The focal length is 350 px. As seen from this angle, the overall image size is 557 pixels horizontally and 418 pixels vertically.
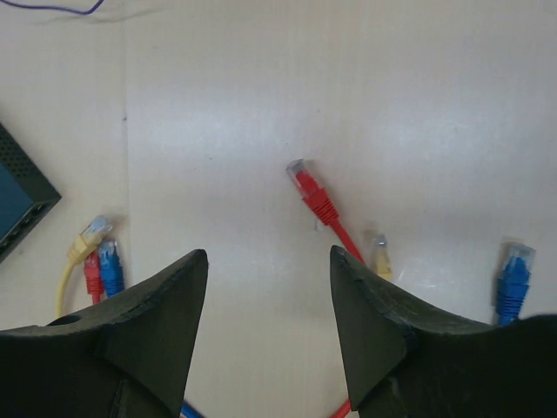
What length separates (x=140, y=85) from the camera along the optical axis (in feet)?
0.75

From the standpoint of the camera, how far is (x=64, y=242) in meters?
0.26

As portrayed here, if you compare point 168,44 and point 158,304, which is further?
point 168,44

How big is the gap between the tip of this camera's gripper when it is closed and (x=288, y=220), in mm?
79

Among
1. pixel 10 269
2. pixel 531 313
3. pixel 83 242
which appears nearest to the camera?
pixel 531 313

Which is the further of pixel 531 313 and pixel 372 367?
pixel 531 313

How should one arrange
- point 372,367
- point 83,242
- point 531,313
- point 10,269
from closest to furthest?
point 372,367 → point 531,313 → point 83,242 → point 10,269

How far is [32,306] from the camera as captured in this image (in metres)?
0.28

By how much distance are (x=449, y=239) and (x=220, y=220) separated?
0.15 metres

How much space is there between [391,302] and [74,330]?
0.231 ft

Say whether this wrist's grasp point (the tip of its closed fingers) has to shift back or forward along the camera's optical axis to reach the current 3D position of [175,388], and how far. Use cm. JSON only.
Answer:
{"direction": "back", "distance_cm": 4.5}

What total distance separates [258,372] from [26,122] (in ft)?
0.82

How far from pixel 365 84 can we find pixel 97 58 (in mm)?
180

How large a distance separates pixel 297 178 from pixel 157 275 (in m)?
0.12

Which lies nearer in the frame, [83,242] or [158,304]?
[158,304]

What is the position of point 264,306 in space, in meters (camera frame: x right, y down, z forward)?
(-0.011, 0.067, 0.241)

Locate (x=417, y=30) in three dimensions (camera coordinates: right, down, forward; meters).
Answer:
(0.078, -0.102, 0.193)

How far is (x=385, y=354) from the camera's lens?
0.234ft

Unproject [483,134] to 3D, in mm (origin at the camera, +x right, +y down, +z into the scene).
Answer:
(117, -44, 196)

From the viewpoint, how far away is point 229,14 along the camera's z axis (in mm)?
211

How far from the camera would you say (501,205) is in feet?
0.66

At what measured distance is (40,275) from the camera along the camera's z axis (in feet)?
0.90

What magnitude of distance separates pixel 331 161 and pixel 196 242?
10.9 centimetres

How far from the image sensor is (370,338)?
0.08 meters

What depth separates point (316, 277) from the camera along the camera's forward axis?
230 mm

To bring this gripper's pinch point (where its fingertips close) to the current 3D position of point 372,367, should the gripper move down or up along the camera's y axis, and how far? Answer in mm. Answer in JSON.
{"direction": "down", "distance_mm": 18}

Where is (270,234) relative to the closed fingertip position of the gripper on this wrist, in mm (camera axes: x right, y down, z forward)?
(-1, -4, 82)
